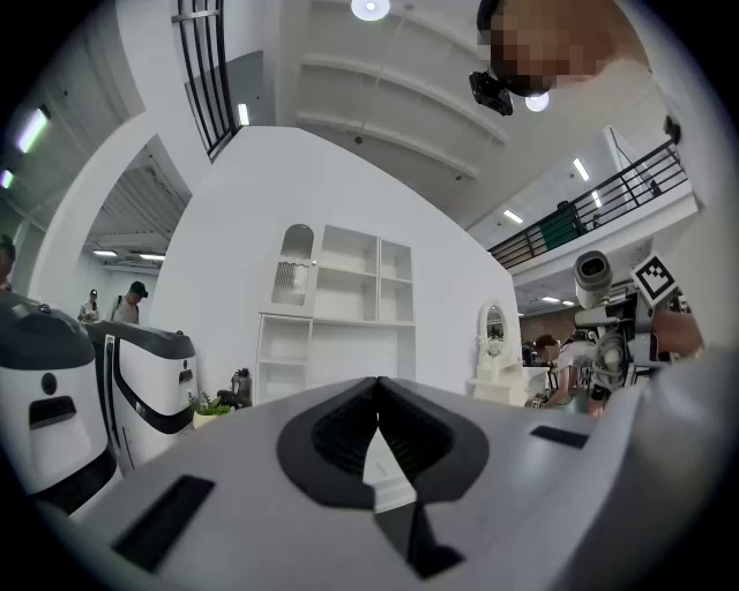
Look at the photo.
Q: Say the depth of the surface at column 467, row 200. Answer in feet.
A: 16.1 ft
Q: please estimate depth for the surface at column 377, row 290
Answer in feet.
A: 3.8 ft
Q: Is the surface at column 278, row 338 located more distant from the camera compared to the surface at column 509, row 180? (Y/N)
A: N
